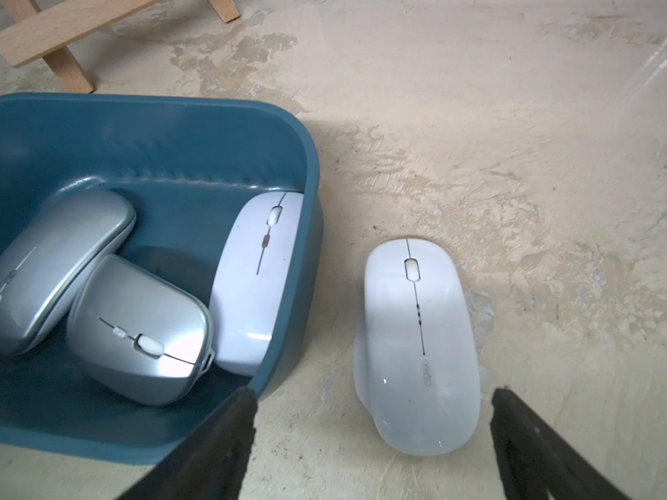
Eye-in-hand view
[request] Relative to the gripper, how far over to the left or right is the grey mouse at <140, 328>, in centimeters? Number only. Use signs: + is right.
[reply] -13.0
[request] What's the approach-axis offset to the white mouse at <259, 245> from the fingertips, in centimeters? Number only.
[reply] 9.1
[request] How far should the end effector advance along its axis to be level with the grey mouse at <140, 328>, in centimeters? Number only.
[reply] 5.7
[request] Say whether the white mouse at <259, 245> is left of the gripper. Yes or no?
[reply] Yes.
